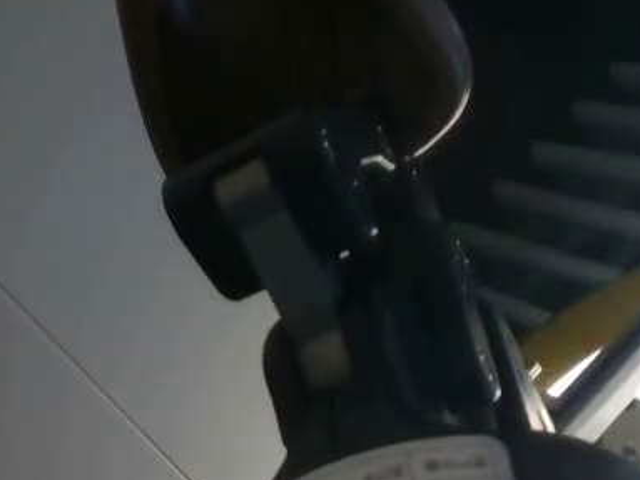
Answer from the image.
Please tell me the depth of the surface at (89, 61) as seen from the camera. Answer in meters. approx. 1.3 m
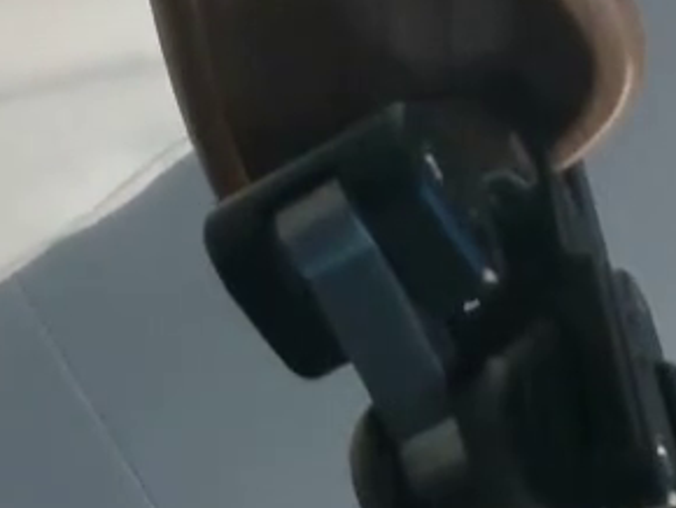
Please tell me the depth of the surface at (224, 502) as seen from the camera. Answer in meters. approx. 1.0 m
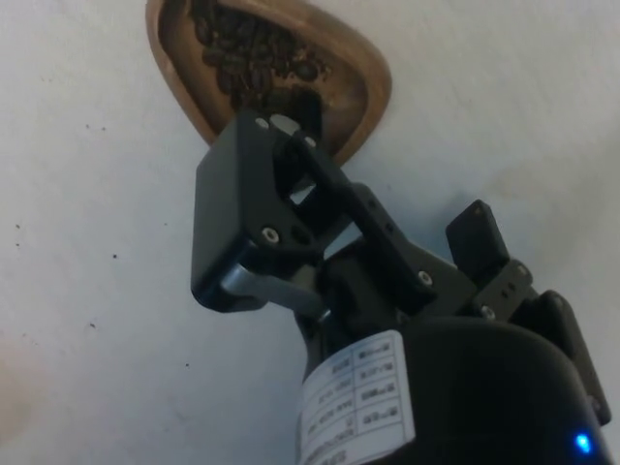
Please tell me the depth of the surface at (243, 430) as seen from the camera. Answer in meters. approx. 0.4 m
